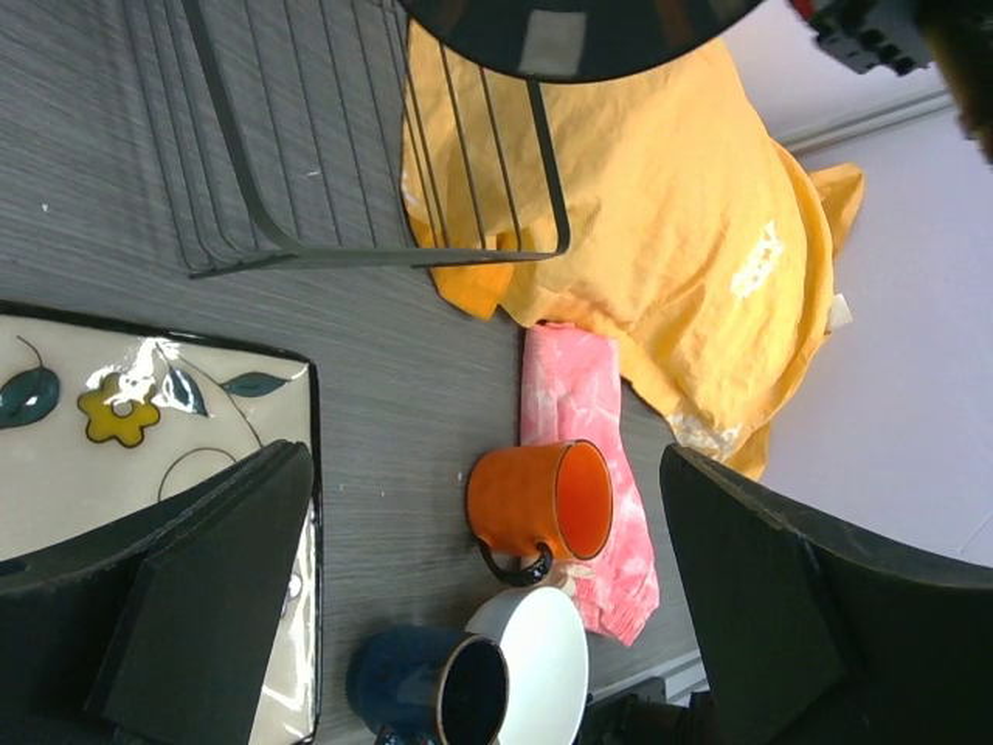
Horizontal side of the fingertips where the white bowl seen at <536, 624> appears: right
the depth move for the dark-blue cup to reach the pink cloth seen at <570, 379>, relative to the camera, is farther
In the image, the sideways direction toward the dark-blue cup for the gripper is left.
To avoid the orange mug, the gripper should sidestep left.
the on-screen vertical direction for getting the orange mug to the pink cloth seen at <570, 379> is up
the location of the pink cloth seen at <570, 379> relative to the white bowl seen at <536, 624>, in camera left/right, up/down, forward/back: 3.9 cm right, 17.1 cm up and 13.1 cm forward
